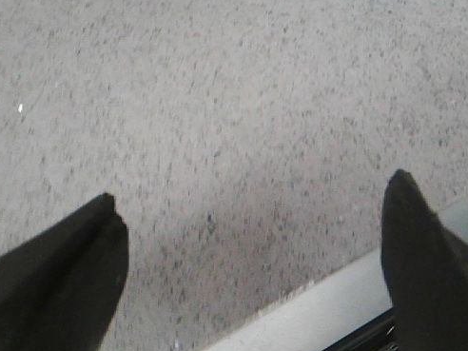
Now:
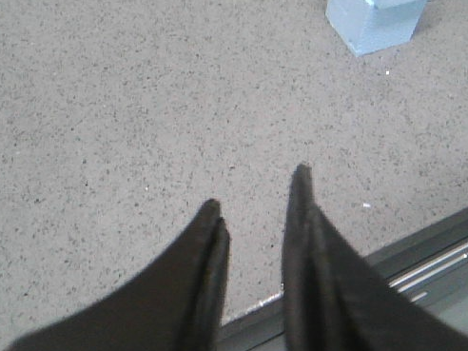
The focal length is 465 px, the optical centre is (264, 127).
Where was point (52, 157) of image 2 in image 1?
[6, 158]
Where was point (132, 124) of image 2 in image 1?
[94, 106]
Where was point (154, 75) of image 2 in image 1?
[114, 37]
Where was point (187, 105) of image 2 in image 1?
[158, 75]
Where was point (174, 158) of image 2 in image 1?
[148, 147]
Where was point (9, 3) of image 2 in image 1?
out of view
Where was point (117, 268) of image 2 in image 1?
hidden
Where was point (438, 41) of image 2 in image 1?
out of view
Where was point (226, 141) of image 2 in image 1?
[208, 120]
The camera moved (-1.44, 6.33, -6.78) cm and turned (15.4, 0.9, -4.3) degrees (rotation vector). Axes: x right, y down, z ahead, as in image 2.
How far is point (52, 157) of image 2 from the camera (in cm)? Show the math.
Same point in image 1: (6, 158)
Lens distortion: small
Corrected for the turn = (6, 158) rotated by (-15.4, -0.9, 4.3) degrees = (-24, 268)
Parallax in y = 268 - 157 = 111 px
Pixels from centre = 268 - 127 = 141 px
Depth = (focal length * move down - pixels from centre * move ahead) / parallax = (465 * 6.33 - 141 * (-6.78)) / 111 = (2943.45 - (-955.98)) / 111 = 3899.43 / 111 = 35.1 cm
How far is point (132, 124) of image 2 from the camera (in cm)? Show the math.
Same point in image 1: (94, 106)
Lens distortion: small
Corrected for the turn = (94, 106) rotated by (-15.4, -0.9, 4.3) degrees = (79, 219)
Parallax in y = 219 - 124 = 95 px
Pixels from centre = 219 - 127 = 92 px
Depth = (focal length * move down - pixels from centre * move ahead) / parallax = (465 * 6.33 - 92 * (-6.78)) / 95 = (2943.45 - (-623.76)) / 95 = 3567.21 / 95 = 37.5 cm
